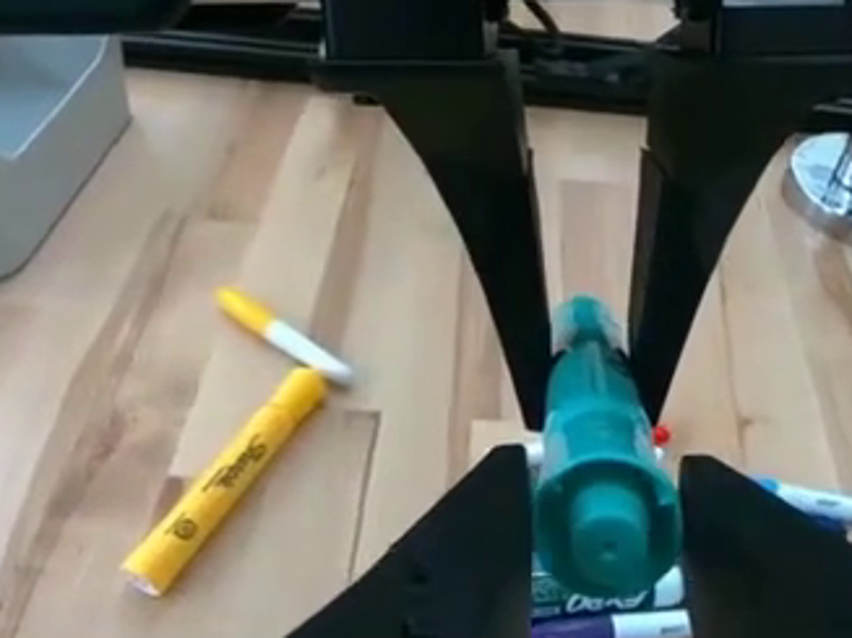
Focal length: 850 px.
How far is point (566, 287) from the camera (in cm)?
47.5
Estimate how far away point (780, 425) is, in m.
0.425
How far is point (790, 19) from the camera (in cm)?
13.2
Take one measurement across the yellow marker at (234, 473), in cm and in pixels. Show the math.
Real size ≈ 12.0 cm
Edges: (135, 586), (321, 375)
Size in pixels = √((321 − 135)² + (586 − 375)²) = 281 px
